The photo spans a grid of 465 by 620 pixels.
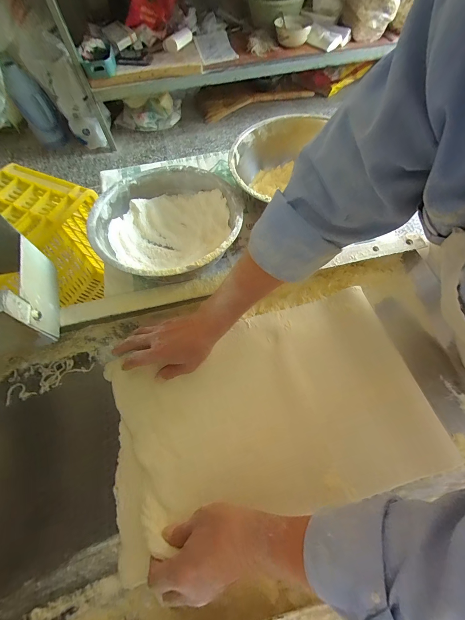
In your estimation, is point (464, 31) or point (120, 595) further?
point (120, 595)

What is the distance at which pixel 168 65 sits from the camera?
4.152 ft

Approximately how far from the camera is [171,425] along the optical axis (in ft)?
1.244

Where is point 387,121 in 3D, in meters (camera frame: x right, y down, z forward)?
(0.118, -0.144, 0.206)

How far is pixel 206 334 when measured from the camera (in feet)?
1.145

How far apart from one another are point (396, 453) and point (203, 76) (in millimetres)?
1691

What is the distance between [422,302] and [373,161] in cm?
36.3

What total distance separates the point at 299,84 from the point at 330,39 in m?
0.419

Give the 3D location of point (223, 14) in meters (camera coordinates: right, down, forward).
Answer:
(-0.049, -1.612, 1.467)

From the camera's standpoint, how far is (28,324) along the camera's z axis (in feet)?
1.115

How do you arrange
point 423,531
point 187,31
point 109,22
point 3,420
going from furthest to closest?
point 187,31
point 109,22
point 3,420
point 423,531

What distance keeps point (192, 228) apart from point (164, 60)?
1.297m

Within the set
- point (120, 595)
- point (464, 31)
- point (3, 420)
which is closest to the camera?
point (464, 31)

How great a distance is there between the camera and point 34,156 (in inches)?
52.18

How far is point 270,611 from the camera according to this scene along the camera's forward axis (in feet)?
0.964

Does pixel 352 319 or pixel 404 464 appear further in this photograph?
pixel 352 319

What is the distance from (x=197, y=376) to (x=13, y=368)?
30.1 cm

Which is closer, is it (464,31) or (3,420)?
(464,31)

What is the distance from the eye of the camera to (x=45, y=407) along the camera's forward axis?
0.415m

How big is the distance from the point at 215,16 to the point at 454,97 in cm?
198.4

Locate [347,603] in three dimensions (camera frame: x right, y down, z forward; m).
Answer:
(0.082, 0.209, 0.192)

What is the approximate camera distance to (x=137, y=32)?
4.082 ft

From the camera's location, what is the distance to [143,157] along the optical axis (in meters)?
1.502
